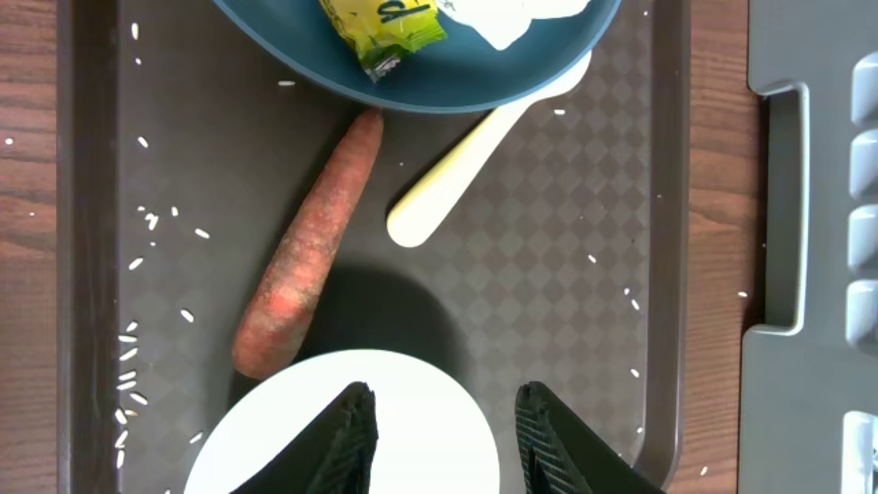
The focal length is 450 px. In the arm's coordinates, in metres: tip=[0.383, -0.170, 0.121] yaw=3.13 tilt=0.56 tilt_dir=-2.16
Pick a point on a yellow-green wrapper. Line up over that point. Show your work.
Yellow-green wrapper: at (386, 28)
Spot straight below the gripper: (355, 318)
Gap right in the image: about 0.010 m
Gap up in the image: about 0.133 m
Image right, in the arm's axes = (cos(yaw), sin(yaw)) = (cos(3.13), sin(3.13)) = (-1.000, 0.012)
Image up, in the arm's axes = (-sin(yaw), cos(yaw)) = (-0.012, -1.000)
Move = gap right * image right + gap up * image up = 0.010 * (-1.000, 0.012) + 0.133 * (-0.012, -1.000) = (-0.012, -0.133) m
New position = tip + move = (0.383, -0.170) + (-0.012, -0.133) = (0.371, -0.303) m
Length of the move = sqrt((-0.012)^2 + (-0.133)^2) = 0.134 m
Lined up before moving (within 0.02 m)? 0.134 >= 0.02, so no
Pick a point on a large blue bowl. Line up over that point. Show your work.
Large blue bowl: at (458, 77)
Spot straight below the gripper: (355, 318)
Gap right in the image: about 0.041 m
Gap up in the image: about 0.110 m
Image right, in the arm's axes = (cos(yaw), sin(yaw)) = (cos(3.13), sin(3.13)) = (-1.000, 0.012)
Image up, in the arm's axes = (-sin(yaw), cos(yaw)) = (-0.012, -1.000)
Move = gap right * image right + gap up * image up = 0.041 * (-1.000, 0.012) + 0.110 * (-0.012, -1.000) = (-0.042, -0.110) m
New position = tip + move = (0.383, -0.170) + (-0.042, -0.110) = (0.341, -0.280) m
Length of the move = sqrt((-0.042)^2 + (-0.110)^2) = 0.118 m
Lined up before moving (within 0.02 m)? 0.118 >= 0.02, so no
